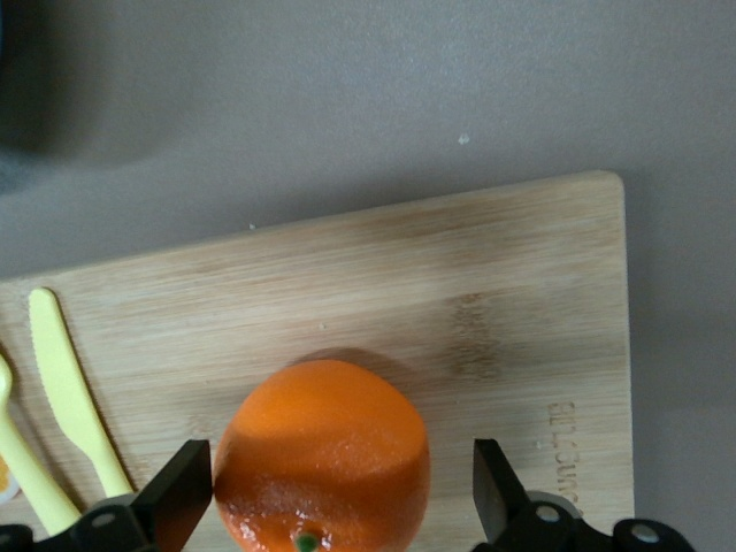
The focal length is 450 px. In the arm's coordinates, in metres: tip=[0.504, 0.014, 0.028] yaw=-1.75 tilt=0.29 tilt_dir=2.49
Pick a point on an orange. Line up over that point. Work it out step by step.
Orange: at (324, 454)
Where the gripper would land: (343, 449)
Offset right in the image ~ 0.000 m
Offset up in the image ~ 0.020 m
Image right, in the arm's axes = (cos(yaw), sin(yaw)) = (cos(-1.75), sin(-1.75)) = (-0.178, -0.984)
Image up, in the arm's axes = (-sin(yaw), cos(yaw)) = (0.984, -0.178)
Move = offset right * image right + offset up * image up = 0.000 * (-0.178, -0.984) + 0.020 * (0.984, -0.178) = (0.020, -0.004) m
Goal = tip + move = (0.504, 0.014) + (0.020, -0.004) = (0.524, 0.010) m
Distance to move = sqrt(0.020**2 + (-0.004)**2) = 0.02040 m
Lined up already (within 0.02 m)? 0.02040 >= 0.02, so no
